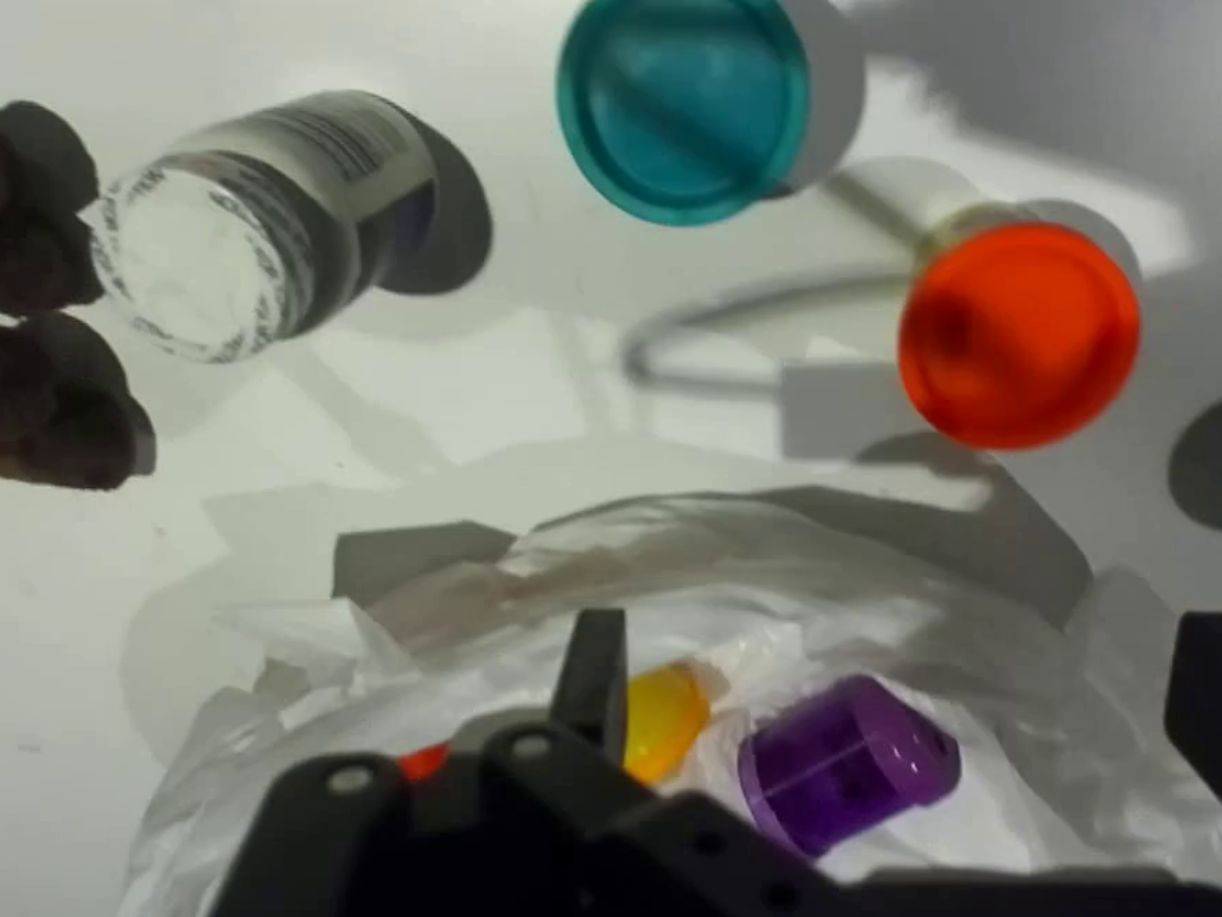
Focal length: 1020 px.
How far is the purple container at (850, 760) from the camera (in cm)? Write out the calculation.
Real size ~ 4.4 cm
Edge pixels: (815, 697), (875, 825)
Size in the image = sqrt((875 - 815)**2 + (825 - 697)**2) = 141 px
Depth = focal length * real size / size in the image = 1020 * 4.4 / 141 = 31.8 cm
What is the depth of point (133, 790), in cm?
40.6
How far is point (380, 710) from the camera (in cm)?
24.2
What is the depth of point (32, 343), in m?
0.289
